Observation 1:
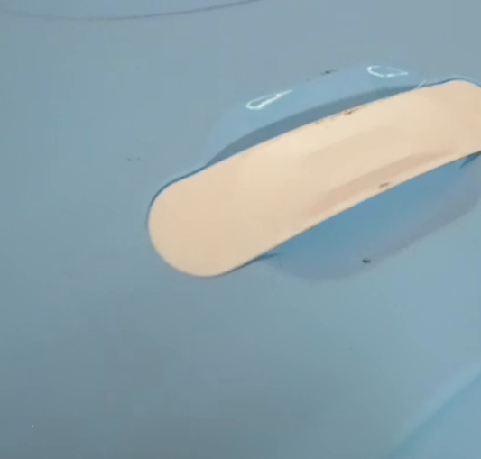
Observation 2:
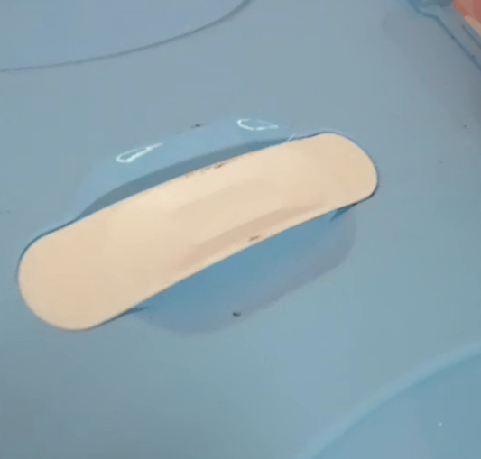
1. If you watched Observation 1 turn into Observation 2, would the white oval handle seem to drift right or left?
Left.
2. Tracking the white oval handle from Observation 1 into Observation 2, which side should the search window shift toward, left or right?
Left.
